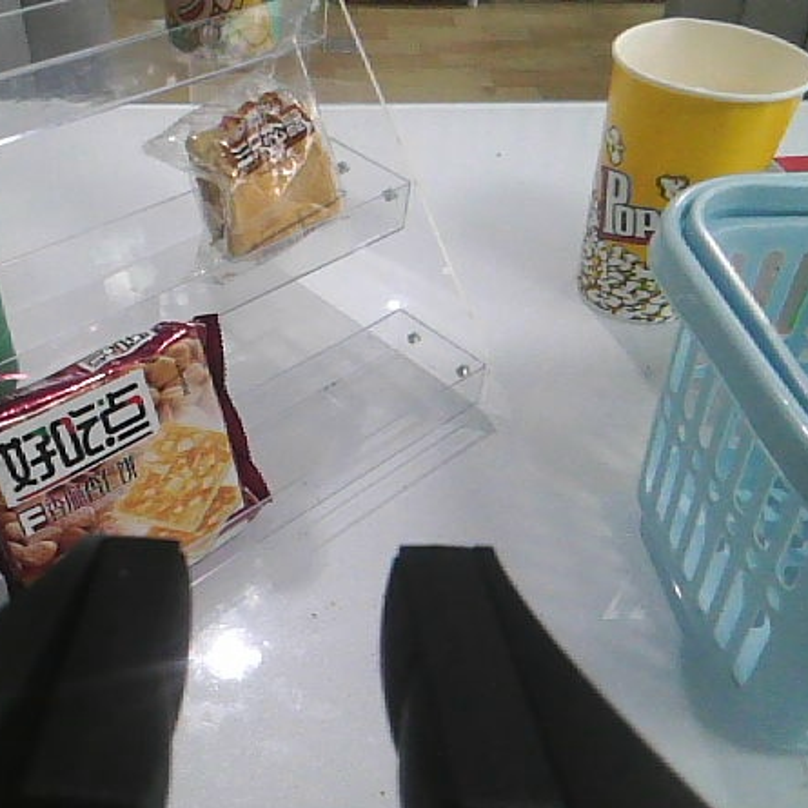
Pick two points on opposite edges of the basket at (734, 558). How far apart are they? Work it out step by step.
Real span ≈ 25.8 cm
Edge pixels: (756, 177), (756, 741)
Span in the image = 741 - 177 = 564 px
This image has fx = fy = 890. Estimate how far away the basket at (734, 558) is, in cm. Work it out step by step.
Distance from the camera = focal length × real span / span in the image = 890 × 25.8 / 564 = 40.7 cm
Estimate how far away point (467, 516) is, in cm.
51.0
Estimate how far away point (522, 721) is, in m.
0.081
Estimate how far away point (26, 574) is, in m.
0.408
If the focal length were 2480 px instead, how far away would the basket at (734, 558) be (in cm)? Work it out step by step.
Distance from the camera = focal length × real span / span in the image = 2480 × 25.8 / 564 = 113.4 cm
